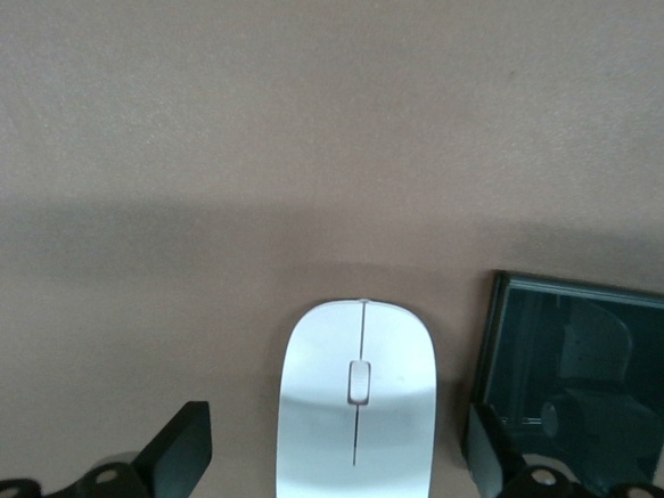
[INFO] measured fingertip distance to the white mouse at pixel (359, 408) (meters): 0.019
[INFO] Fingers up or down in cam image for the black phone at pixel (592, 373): up
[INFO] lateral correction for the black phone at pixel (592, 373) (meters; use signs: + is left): -0.091
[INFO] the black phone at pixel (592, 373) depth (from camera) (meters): 0.157
